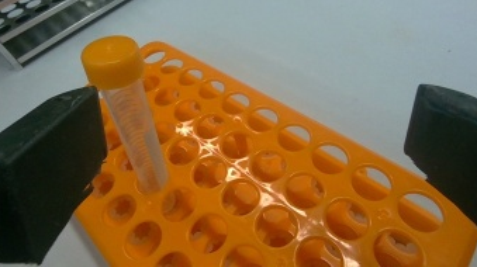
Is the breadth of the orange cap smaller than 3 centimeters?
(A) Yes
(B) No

(A)

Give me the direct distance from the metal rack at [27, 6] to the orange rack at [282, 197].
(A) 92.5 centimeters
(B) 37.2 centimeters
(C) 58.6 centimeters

(B)

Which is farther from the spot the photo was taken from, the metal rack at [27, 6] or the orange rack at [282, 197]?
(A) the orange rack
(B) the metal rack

(B)

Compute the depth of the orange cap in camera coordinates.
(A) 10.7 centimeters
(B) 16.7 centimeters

(A)

